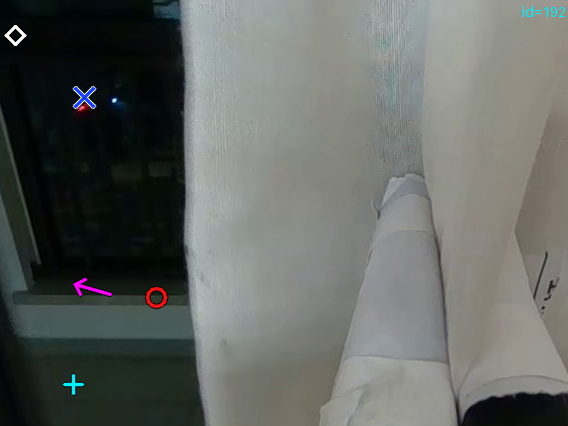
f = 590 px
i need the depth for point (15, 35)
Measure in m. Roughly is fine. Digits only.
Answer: 2.0
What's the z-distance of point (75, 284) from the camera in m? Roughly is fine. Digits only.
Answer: 2.3
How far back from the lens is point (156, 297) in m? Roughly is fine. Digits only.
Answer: 2.2
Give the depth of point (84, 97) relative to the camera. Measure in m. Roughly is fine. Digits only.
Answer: 2.0
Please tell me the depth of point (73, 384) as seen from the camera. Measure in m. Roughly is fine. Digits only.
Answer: 2.2
